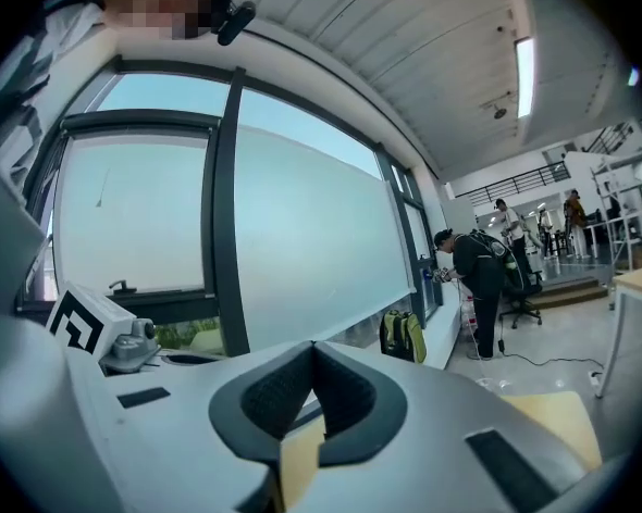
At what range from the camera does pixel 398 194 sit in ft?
5.506

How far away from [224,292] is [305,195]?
0.704 m

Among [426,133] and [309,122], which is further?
[426,133]

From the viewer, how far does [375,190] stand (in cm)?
153.0

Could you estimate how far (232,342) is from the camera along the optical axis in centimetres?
46.1

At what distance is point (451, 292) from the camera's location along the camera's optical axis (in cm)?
193.6

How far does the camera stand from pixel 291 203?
2.840ft

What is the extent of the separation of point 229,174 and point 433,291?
2.636 meters

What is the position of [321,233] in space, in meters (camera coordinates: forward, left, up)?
(0.960, -0.003, 0.138)

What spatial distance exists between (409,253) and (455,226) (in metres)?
1.076

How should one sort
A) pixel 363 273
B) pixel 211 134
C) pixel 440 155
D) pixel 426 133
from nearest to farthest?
pixel 211 134
pixel 363 273
pixel 426 133
pixel 440 155

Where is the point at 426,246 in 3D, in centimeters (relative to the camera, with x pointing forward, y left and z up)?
(208.8, -147.4, 15.4)

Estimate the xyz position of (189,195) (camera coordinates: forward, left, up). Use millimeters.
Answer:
(632, 622, 300)

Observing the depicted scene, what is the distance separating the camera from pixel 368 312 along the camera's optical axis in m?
1.078

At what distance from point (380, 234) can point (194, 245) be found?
1335 mm

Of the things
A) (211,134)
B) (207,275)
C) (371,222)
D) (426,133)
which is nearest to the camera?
(207,275)

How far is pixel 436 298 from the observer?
6.721 feet

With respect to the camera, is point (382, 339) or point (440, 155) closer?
point (382, 339)

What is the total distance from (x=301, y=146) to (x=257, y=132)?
1.067 feet

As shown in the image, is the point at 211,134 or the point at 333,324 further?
the point at 333,324

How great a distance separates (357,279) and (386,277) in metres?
0.391

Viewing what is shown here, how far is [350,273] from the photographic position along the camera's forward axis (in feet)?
3.421

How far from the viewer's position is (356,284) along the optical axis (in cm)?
105.8
